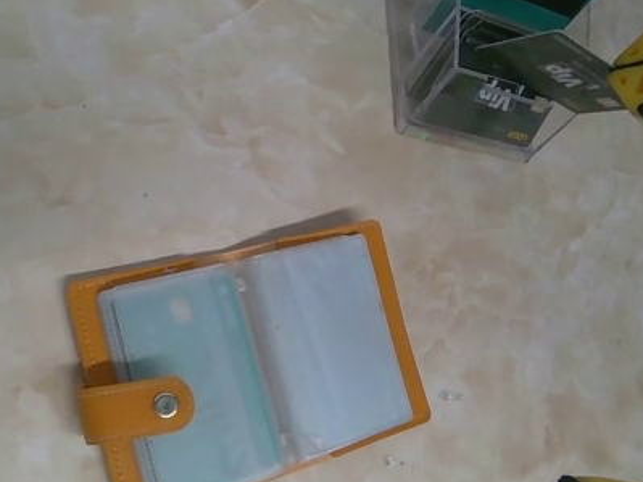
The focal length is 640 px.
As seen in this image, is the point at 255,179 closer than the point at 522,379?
Yes

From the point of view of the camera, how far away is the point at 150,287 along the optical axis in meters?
0.26

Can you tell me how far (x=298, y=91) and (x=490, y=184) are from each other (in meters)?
0.14

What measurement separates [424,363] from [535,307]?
0.10 metres

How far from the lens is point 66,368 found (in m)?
0.24

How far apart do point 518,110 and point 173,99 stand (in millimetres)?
205

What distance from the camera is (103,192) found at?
0.27 meters

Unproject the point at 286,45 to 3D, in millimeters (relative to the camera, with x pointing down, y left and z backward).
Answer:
(-104, 20, -344)

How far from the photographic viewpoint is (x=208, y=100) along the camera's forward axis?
0.31 meters

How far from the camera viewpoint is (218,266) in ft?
0.91

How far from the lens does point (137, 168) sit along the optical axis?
0.28 metres

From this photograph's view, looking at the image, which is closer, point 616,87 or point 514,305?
point 616,87

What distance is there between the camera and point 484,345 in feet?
1.21

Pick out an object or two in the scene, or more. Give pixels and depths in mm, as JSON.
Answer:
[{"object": "card holder", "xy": [397, 365], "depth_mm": 313}, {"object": "pale teal credit card", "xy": [199, 365], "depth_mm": 261}]

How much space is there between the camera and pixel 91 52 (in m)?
0.28

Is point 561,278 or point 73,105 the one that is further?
point 561,278

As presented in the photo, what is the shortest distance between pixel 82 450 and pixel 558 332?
29.1cm

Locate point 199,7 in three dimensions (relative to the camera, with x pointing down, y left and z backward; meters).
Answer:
(-0.118, 0.062, -0.319)
